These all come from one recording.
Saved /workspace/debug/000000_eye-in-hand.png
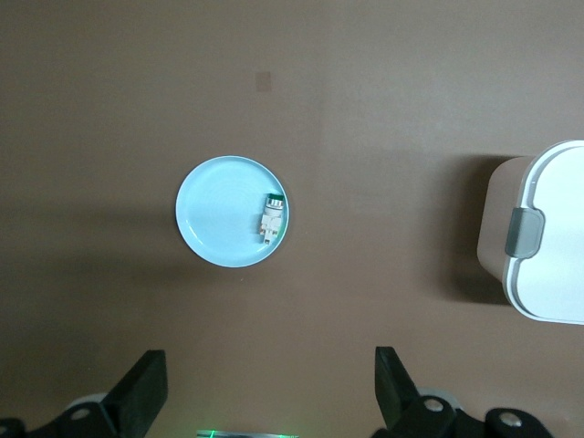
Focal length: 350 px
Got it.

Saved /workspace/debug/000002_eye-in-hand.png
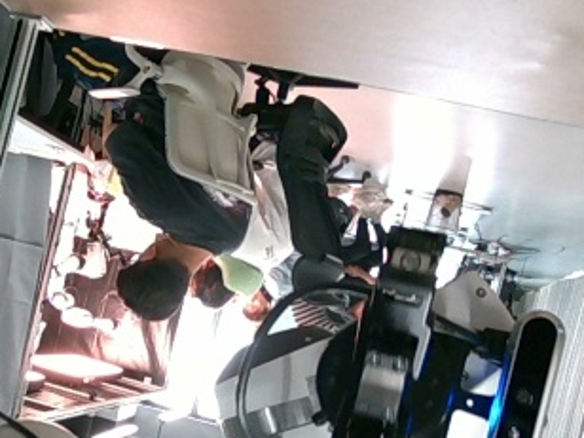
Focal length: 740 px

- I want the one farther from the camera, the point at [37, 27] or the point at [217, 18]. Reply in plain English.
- It would be the point at [37, 27].
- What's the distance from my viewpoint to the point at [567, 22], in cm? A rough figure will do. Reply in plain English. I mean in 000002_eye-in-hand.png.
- Its depth is about 100 cm.
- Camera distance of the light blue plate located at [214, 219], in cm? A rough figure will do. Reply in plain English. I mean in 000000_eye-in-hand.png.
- Looks like 59 cm.
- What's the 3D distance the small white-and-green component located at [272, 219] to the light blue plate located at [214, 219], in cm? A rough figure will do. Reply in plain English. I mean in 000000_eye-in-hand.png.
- 10 cm
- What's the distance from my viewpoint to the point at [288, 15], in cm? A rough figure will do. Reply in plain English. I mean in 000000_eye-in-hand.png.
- 54 cm or so.
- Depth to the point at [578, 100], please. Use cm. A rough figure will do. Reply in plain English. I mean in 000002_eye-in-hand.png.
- I'd say 125 cm.
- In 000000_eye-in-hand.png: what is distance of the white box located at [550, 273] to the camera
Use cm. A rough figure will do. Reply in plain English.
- It's about 45 cm away.
